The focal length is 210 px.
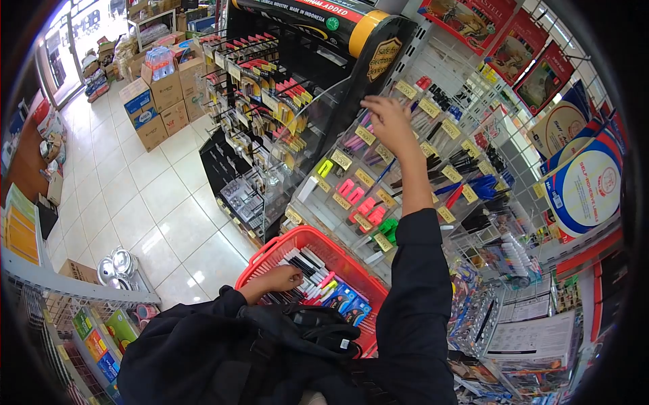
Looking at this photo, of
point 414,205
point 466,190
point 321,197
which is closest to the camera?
point 414,205

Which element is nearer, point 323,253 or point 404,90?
point 404,90

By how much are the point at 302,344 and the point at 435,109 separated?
1.871ft

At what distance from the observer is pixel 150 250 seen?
1.195 metres

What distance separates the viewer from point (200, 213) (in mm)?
1398

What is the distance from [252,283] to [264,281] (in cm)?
3.1

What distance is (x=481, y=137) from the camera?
1.288ft

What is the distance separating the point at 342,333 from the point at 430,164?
16.82 inches

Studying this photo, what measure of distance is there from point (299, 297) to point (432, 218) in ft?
1.458

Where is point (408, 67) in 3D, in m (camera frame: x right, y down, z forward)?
(0.242, -0.361, 0.430)

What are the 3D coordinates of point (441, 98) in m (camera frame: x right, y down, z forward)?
(0.306, -0.259, 0.403)

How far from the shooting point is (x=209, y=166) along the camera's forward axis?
102.3cm

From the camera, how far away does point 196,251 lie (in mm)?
1279

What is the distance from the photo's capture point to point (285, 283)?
51.6 centimetres

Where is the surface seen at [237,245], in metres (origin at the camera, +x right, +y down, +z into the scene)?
(-0.569, 0.304, 1.393)

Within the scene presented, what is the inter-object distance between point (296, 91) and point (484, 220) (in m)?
0.561

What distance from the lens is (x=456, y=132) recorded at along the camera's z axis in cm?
40.4

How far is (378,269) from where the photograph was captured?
1.956ft

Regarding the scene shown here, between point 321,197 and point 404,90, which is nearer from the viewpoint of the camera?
point 404,90

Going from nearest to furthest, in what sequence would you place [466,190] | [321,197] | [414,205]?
[414,205] < [466,190] < [321,197]

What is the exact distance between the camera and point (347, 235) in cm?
61.3

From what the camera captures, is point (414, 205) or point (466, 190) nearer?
point (414, 205)

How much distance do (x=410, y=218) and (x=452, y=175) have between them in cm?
20.6
